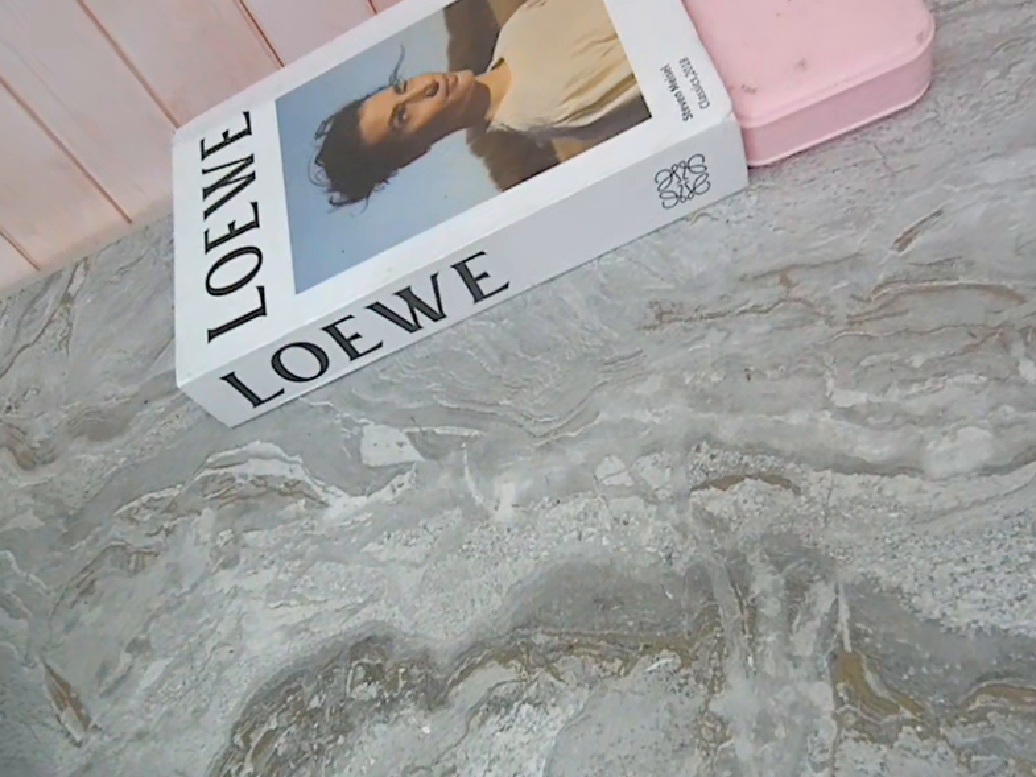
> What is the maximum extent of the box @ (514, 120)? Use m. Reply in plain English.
From one end to the other, the box @ (514, 120) is roughly 0.270 m.
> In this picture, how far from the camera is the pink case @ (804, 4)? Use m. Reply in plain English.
The pink case @ (804, 4) sits 0.381 m from the camera.
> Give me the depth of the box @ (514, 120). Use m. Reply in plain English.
Looking through the camera, the box @ (514, 120) is about 0.404 m away.
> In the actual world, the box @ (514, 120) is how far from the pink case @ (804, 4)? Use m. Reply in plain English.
The vector from the box @ (514, 120) to the pink case @ (804, 4) has a length of 0.133 m.
